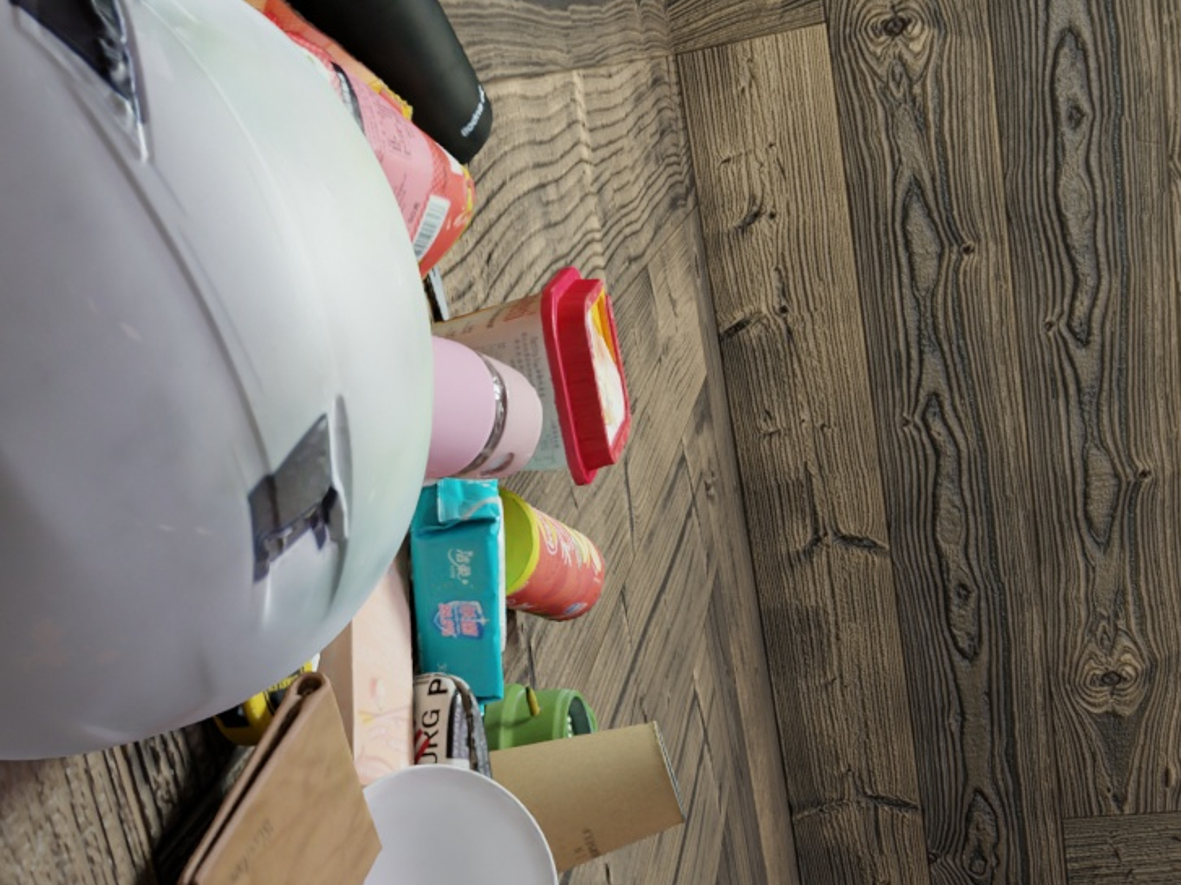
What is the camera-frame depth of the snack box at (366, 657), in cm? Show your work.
Edges: (388, 565), (403, 768)
Physical size parallel to the image plane ≈ 10.1 cm
Size in the image = sqrt((403 - 388)^2 + (768 - 565)^2) = 204 px
Focal length ≈ 1490 px
Depth = focal length * physical size / size in the image = 1490 * 10.1 / 204 = 73.8 cm
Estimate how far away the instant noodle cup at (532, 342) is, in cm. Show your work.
Edges: (509, 301), (591, 482)
Physical size parallel to the image plane ≈ 11.8 cm
Size in the image = sqrt((591 - 509)^2 + (482 - 301)^2) = 199 px
Depth = focal length * physical size / size in the image = 1490 * 11.8 / 199 = 88.4 cm
